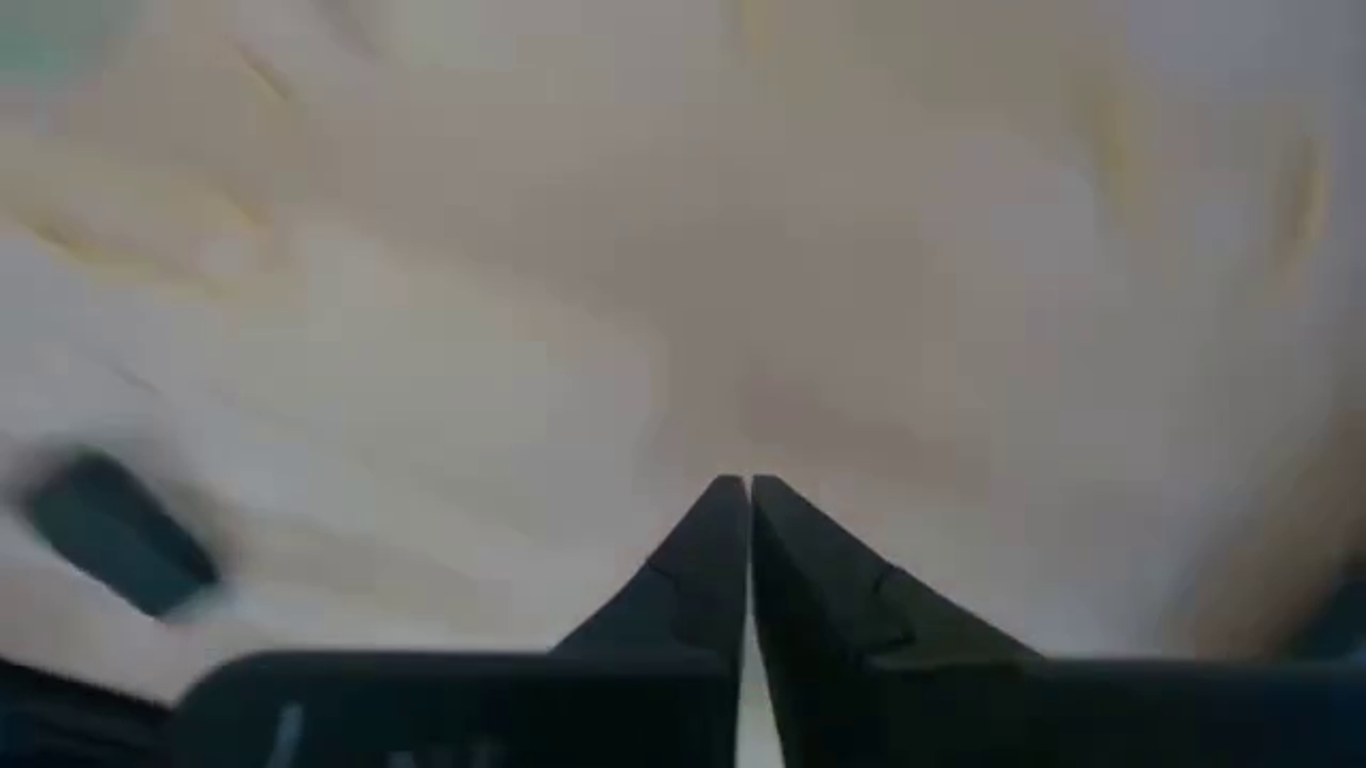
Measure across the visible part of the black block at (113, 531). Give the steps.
Real size ~ 5.8 cm
Edge pixels: (45, 463), (187, 605)
Size in pixels = sqrt((187 - 45)**2 + (605 - 463)**2) = 201 px
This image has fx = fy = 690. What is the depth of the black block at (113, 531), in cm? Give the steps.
Distance = focal length * real size / size in pixels = 690 * 5.8 / 201 = 19.9 cm
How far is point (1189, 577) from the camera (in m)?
0.208
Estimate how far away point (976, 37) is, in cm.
16.1
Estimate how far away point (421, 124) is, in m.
0.174
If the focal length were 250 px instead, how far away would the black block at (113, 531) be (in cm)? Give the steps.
Distance = focal length * real size / size in pixels = 250 * 5.8 / 201 = 7.2 cm
